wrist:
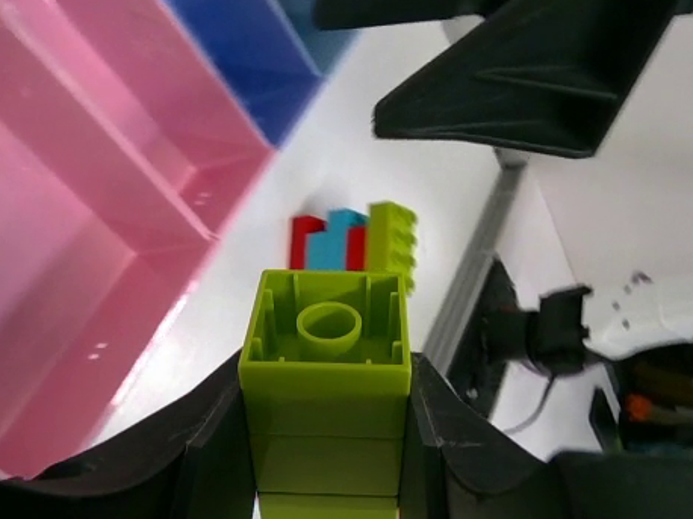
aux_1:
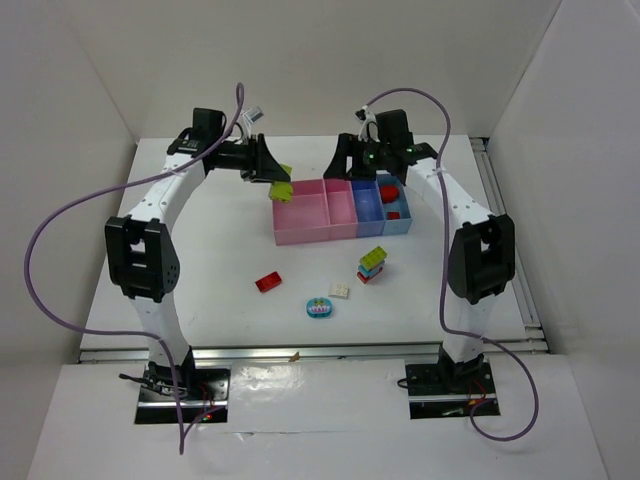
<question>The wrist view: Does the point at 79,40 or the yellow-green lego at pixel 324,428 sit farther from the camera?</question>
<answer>point at 79,40</answer>
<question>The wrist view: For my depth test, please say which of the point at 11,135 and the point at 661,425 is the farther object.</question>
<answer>point at 661,425</answer>
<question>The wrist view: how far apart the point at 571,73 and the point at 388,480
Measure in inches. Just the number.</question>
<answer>5.7</answer>
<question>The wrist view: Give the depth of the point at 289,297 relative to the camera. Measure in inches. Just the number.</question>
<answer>5.3</answer>
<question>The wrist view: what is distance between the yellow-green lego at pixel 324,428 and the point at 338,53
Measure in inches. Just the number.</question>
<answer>13.7</answer>
